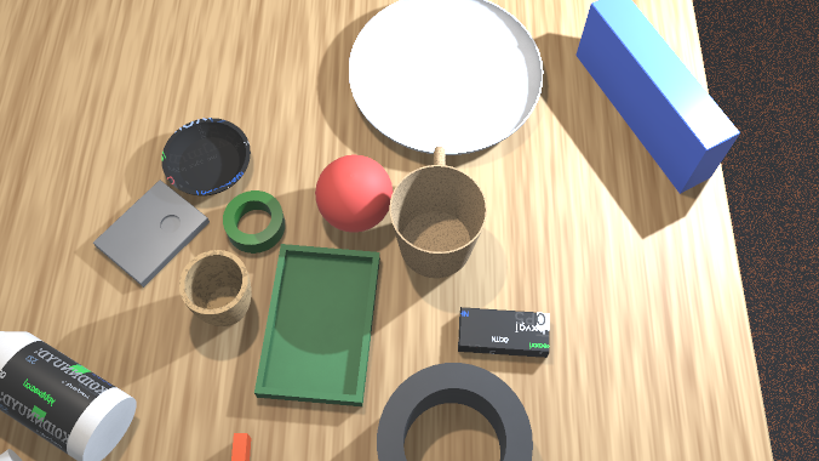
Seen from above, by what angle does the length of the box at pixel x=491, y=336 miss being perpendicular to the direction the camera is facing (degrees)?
4 deg
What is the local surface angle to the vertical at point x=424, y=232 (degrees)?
90 deg
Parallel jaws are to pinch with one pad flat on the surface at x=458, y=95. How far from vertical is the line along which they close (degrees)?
0 deg
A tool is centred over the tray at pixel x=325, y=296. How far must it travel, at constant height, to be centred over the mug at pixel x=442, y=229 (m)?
0.12 m
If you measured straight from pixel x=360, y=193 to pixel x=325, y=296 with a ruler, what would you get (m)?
0.09 m
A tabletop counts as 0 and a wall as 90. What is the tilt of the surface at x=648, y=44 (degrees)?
0 deg
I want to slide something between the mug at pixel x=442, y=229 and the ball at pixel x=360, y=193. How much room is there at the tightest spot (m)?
0.01 m
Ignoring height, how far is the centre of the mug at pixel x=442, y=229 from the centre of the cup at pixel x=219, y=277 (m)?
0.19 m
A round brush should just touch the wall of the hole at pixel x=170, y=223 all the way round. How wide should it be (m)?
0.02 m
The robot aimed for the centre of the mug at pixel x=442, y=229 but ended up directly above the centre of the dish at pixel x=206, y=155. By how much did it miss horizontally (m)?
0.22 m
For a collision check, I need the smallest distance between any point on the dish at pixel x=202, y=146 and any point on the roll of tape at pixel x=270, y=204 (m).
0.01 m
